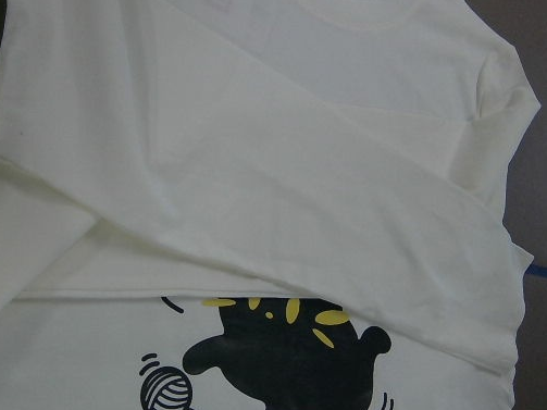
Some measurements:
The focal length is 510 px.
If I drew a straight line from the spot at (396, 127) to the spot at (214, 127), how long would it be (centimeters)? Tell me briefly. Answer: 16.5 centimetres
If I drew a straight line from the spot at (188, 324) to the spot at (349, 298), how long would it be (centimeters)? Tell me briefly. Answer: 12.5 centimetres
If I drew a straight line from the spot at (259, 262) to the spot at (196, 288), how long would it be (centimeters)? Tell me briefly. Answer: 4.8 centimetres
From the camera's point of view, is the spot at (214, 127) or the spot at (396, 127) farther away? Tell me briefly. Answer: Farther: the spot at (396, 127)
I want to know how far the spot at (196, 288) is from the camera. Report lengths in centimeters. Tell me briefly. Answer: Somewhere near 30.7 centimetres.
Tell me how much more distant the spot at (349, 298) is than the spot at (88, 382). Report lengths in centimeters. Tell me briefly. Answer: Roughly 10.0 centimetres farther from the camera.
Where along the depth axis is the spot at (259, 262), counting from the camera (centimeters)? Tell me briefly. Answer: 33.3 centimetres.
Estimate the camera's range to the spot at (188, 324). Report lengths in centimeters. Answer in a sentence. Answer: I'd estimate 30.2 centimetres.
